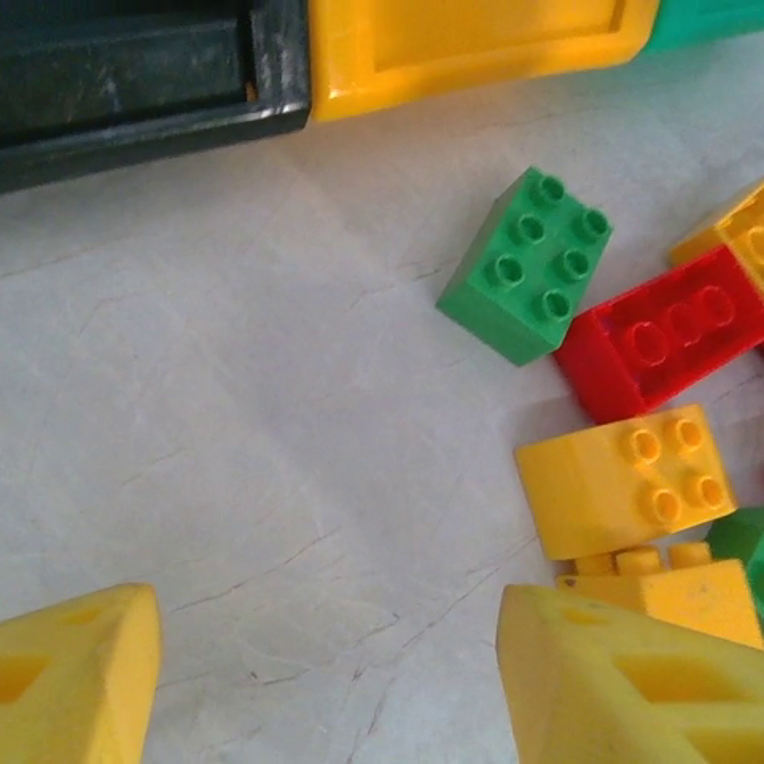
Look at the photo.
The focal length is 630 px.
Someone sees this photo reflected in a mirror. Which half, right or left, should they look at to find the green sloped brick @ 516,287? Format: JSON
Answer: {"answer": "left"}
If this image were displayed normally, would the green sloped brick @ 516,287 show up on the left or right half? Format: JSON
Answer: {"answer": "right"}
Imagine arms parked at each side of the frame. Which arm, left or right, would need to stretch less to reach the yellow brick @ 615,486? Format: JSON
Answer: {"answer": "right"}
Hit the yellow brick @ 615,486 from its right side, as seen in the image: would it move toward the picture's middle? Format: JSON
Answer: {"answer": "yes"}
Suppose the gripper picks items starting from the bottom of the frame and working up. Which of the green sloped brick @ 516,287 or the yellow brick @ 615,486 does it pick first? Format: JSON
Answer: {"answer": "the yellow brick"}
